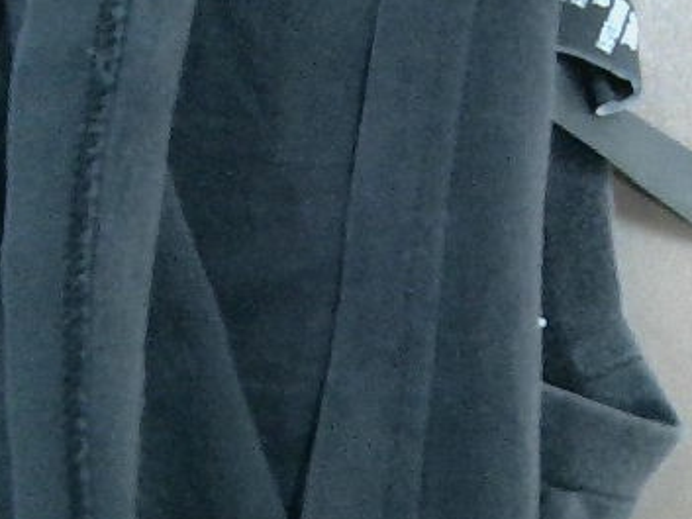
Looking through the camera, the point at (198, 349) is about 17cm away.
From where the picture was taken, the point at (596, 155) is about 19cm away.
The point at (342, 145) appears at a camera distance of 18cm.
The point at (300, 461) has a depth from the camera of 17cm.
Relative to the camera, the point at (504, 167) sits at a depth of 18cm.
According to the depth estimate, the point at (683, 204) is 19cm from the camera.
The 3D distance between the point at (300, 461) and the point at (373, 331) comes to 3cm.
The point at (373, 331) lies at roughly 17cm from the camera.
